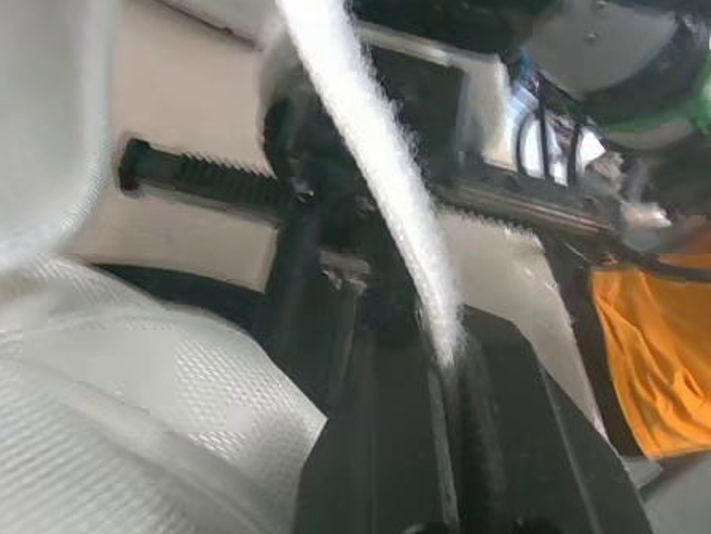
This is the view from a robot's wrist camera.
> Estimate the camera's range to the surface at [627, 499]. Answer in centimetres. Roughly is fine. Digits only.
6
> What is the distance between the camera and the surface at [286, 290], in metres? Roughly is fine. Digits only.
0.12
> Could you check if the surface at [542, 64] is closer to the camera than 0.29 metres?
Yes
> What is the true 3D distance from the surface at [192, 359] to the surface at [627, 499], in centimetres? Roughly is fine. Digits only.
7
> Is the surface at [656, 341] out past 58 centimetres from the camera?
Yes
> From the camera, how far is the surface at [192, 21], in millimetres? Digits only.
305
